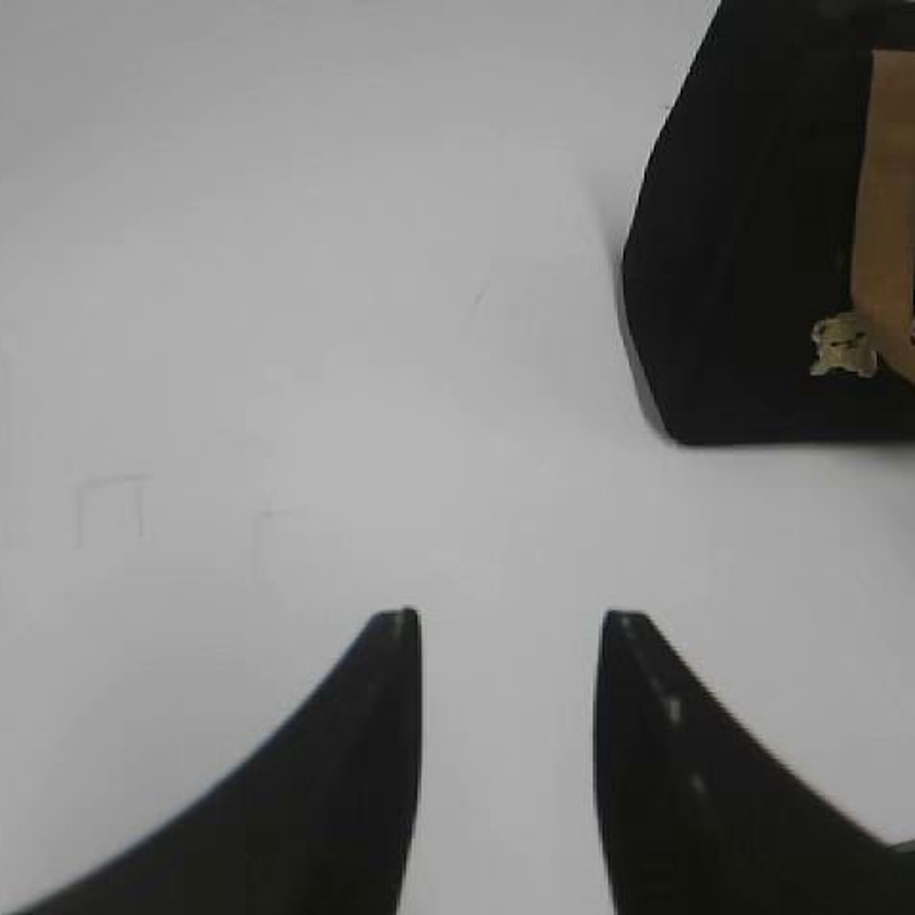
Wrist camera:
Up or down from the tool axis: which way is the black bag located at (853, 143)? It's up in the gripper's frame.
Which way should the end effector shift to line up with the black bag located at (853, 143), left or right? The black bag located at (853, 143)? right.
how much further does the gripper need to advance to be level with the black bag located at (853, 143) Around 20.8cm to go.
